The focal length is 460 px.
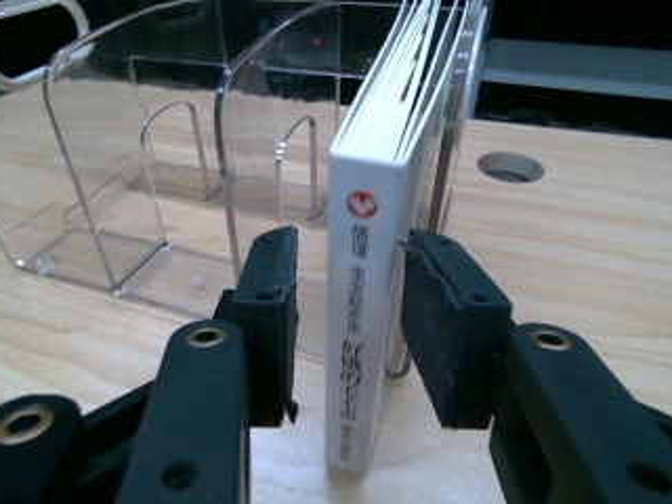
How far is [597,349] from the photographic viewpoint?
22.0 cm

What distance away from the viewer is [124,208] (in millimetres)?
235

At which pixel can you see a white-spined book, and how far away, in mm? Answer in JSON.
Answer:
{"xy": [364, 274], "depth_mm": 95}

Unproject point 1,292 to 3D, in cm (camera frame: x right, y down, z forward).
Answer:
(-19.0, 2.3, 24.9)

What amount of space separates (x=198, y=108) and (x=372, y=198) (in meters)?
0.22

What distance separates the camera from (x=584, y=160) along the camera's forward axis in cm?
36.7

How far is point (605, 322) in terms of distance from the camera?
23.4cm

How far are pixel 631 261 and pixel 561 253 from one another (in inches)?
1.46

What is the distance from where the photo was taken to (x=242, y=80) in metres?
0.17

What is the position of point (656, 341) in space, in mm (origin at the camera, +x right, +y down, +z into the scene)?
(153, 43, 224)

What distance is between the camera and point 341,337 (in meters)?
0.11

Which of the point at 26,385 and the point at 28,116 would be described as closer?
the point at 26,385

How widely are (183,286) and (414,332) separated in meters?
0.19

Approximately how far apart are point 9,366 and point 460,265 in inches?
8.82

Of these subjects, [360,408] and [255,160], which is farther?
[255,160]

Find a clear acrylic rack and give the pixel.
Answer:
(112, 158)

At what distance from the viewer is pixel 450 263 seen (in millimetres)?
89

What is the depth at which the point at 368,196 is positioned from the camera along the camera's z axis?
0.326ft

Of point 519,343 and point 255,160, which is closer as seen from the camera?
point 519,343
